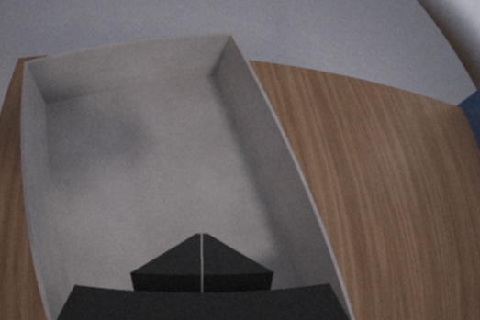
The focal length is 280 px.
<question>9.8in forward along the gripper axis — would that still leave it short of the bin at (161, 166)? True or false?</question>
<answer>False.</answer>
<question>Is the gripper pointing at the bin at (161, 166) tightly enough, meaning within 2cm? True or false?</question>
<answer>False.</answer>
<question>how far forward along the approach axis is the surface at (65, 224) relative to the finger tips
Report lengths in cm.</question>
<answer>5.8</answer>
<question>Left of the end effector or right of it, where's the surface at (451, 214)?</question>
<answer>right</answer>
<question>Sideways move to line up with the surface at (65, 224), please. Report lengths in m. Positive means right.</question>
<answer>-0.114</answer>
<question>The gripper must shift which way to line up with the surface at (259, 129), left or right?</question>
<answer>right</answer>
